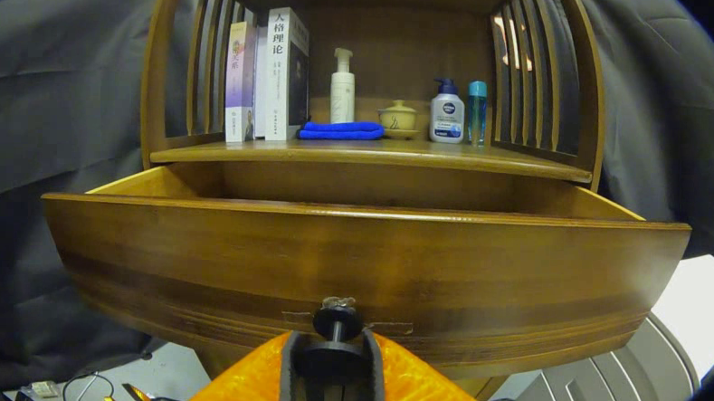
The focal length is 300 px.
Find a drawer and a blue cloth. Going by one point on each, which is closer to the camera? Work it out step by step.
Drawer: pixel (499, 269), depth ≈ 13.9 cm
Blue cloth: pixel (357, 130), depth ≈ 44.9 cm
Depths: 13.9 < 44.9
Closer to the camera: drawer
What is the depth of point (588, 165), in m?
0.237
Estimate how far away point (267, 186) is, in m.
0.427
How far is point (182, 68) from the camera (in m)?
0.721
